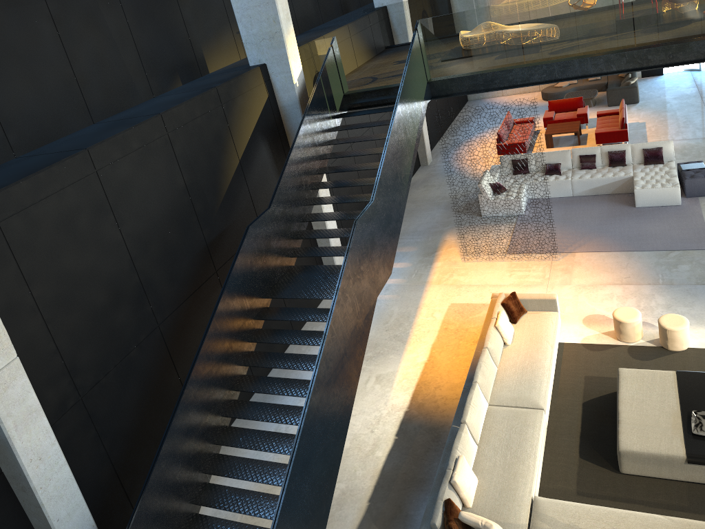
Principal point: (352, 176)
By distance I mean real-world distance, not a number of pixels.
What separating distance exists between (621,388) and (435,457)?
254cm

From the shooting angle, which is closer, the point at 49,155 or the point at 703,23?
the point at 49,155

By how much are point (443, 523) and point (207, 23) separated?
9.34 metres

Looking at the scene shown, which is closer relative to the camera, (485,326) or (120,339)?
(120,339)

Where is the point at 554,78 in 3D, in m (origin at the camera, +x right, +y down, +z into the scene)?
(3.48, -1.69, 10.39)

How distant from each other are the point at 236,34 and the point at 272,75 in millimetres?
2039

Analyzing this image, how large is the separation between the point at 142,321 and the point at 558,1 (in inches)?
919

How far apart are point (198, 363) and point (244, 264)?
154cm

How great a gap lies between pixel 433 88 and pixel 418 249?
3.90 metres

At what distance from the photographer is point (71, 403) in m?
6.89

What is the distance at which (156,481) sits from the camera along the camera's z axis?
6795 millimetres

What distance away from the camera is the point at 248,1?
10.7 metres

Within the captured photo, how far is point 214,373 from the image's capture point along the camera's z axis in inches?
308

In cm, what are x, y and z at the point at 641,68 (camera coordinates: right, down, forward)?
(469, -175, 981)

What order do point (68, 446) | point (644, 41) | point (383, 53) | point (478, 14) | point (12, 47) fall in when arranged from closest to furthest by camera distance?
point (68, 446) < point (12, 47) < point (644, 41) < point (383, 53) < point (478, 14)

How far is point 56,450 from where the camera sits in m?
6.27

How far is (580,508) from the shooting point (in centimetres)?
632

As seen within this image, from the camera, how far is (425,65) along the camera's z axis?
11.1 metres

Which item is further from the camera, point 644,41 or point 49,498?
point 644,41

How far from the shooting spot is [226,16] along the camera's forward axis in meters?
12.3

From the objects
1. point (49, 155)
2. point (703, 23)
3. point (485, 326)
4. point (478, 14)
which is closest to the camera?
point (49, 155)

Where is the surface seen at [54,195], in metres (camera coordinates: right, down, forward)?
(-3.41, 0.23, 6.89)

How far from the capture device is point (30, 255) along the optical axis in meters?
6.57
